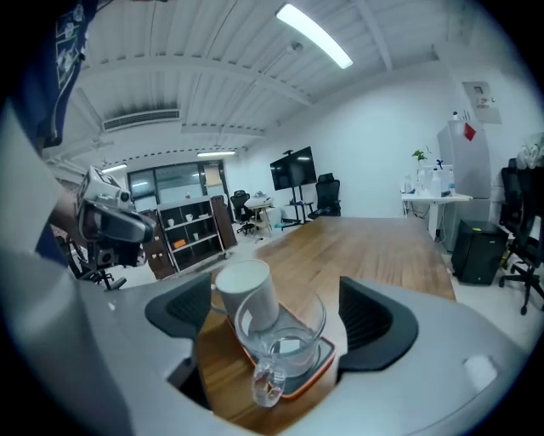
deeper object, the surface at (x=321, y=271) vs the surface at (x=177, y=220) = the surface at (x=177, y=220)
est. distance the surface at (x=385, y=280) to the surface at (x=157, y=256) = 2028 millimeters
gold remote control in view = no
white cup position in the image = (x=246, y=295)
